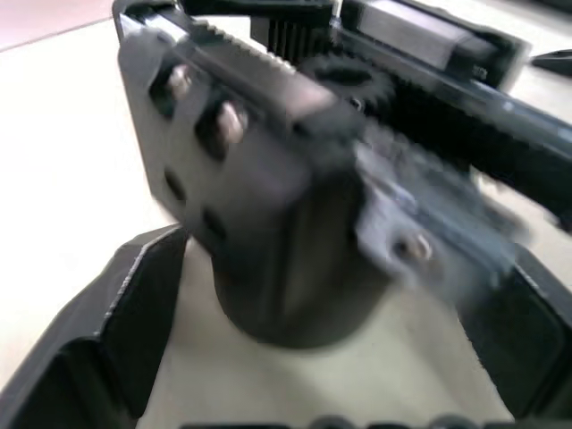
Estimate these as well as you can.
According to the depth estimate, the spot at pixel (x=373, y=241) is 59 mm from the camera.
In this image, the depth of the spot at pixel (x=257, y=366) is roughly 86 mm.
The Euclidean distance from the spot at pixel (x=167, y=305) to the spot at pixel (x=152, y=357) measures 14 mm.
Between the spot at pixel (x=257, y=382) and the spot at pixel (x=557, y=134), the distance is 81 mm.
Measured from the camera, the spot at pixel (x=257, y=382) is 84 mm away.
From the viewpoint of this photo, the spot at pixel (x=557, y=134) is 62 mm away.
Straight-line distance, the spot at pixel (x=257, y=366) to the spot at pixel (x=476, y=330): 52 mm.
